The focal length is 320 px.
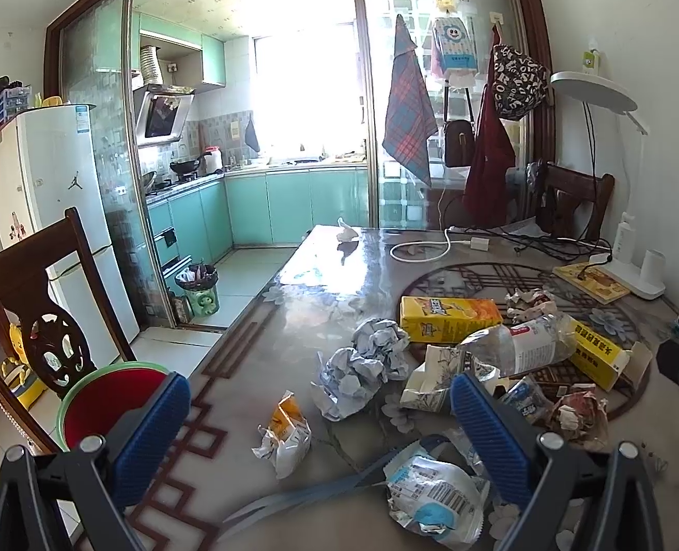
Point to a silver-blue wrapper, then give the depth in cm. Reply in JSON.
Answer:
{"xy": [433, 498], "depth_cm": 17.3}

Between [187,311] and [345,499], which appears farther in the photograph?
[187,311]

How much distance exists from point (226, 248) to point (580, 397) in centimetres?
303.2

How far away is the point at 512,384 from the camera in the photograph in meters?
0.28

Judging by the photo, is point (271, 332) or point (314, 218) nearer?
point (271, 332)

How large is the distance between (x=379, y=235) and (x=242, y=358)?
1.715 ft

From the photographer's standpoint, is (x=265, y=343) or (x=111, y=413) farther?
(x=111, y=413)

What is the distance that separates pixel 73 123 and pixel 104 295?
123.3cm

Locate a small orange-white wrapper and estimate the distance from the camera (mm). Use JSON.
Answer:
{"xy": [286, 433], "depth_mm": 237}

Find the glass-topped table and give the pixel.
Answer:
(324, 291)

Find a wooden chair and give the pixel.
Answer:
(14,291)

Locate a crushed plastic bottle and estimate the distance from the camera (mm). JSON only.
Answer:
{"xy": [521, 345], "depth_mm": 287}

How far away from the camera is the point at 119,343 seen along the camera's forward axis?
0.64 m

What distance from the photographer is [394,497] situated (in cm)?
18.8

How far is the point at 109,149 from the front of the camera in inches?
54.17

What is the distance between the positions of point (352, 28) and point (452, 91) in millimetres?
2384

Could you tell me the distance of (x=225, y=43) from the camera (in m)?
2.65

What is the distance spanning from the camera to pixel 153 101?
1.98 metres

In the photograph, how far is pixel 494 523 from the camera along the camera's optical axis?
167mm

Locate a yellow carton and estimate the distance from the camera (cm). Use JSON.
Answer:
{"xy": [448, 312], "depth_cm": 38.6}

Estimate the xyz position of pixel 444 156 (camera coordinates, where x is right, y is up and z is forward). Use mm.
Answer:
(418, 471, 1147)

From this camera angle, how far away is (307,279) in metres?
0.58

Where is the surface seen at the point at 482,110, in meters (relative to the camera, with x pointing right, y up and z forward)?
(0.551, 0.631, 1.009)
